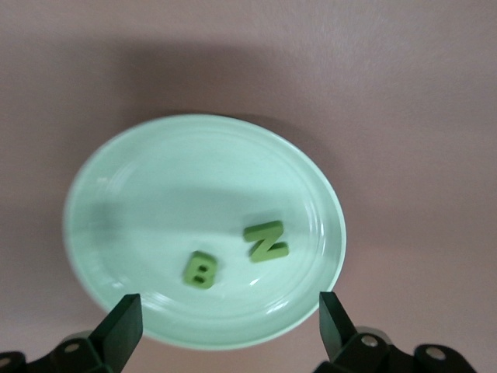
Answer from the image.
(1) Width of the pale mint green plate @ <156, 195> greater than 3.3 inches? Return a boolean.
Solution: true
